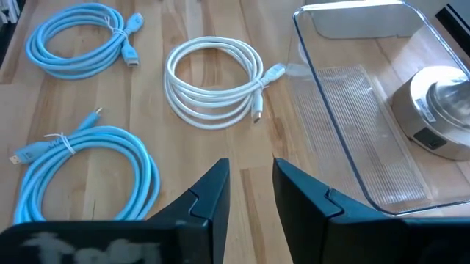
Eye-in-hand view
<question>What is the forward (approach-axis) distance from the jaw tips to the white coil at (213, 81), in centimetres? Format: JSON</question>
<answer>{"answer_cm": 25.4}</answer>
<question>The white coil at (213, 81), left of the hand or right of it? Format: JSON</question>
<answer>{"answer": "left"}</answer>
